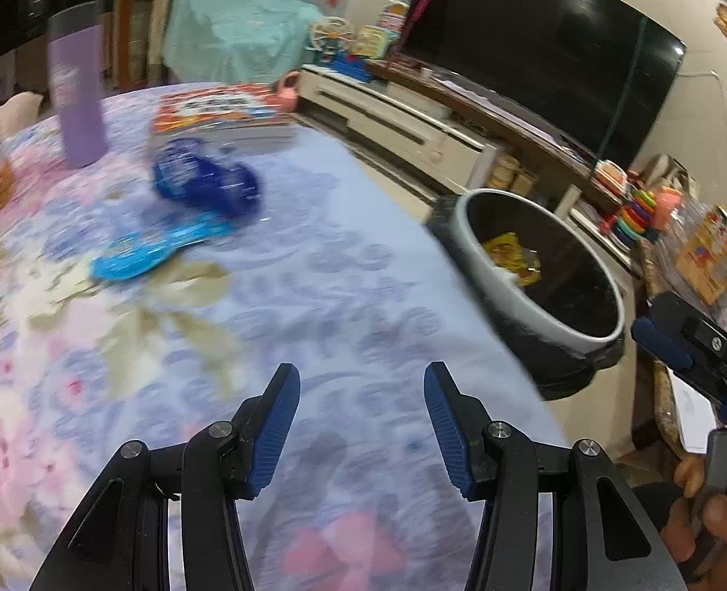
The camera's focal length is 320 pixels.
**Note to self: check how much farther pixel column 592, row 242 is from the camera than pixel column 364, row 219. Answer in inches. Round it.**
26 inches

**what depth is the light blue wrapper at column 153, row 252 at
Answer in inches. Round it.**
7 inches

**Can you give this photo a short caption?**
Gripper over a flowery table beside a bin

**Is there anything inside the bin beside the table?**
Yes, there is something yellow inside it.

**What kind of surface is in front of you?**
A table with a floral covering

**Pixel column 473, row 439 or the dark blue wrapper at column 207, row 178: which one is farther away from the camera?**
the dark blue wrapper at column 207, row 178

**Can you tell me whether the flowered worktop at column 323, row 270 or pixel column 296, row 74 is closer to the camera?**
the flowered worktop at column 323, row 270

